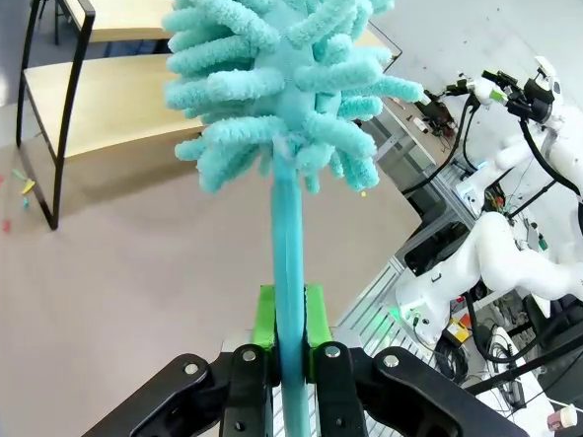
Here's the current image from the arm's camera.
camera to the teal duster seen at (281, 87) distance pls
Report lengths in meters. Digits only. Answer: 0.098
Checking: how far is the teal duster seen at (281, 87) from point (392, 167) (meters)? Digits only. Answer: 3.209
Which is nearer to us in this shot, point (369, 250) or point (275, 27)? Answer: point (275, 27)
which is deeper point (392, 167) or point (542, 111) Answer: point (392, 167)
How much distance separates the camera from point (181, 419) (meters)? Digits only. Answer: 0.092
Say how far point (505, 185) is from point (369, 250). Report lengths in meters. Digits only. Answer: 2.565
Not the pixel distance, the real one: how far is point (181, 419) from point (367, 378) (meters)? Digits only. Answer: 0.058
Guess how far point (367, 378) is from the lens. Report lengths in meters. Digits only. Answer: 0.101
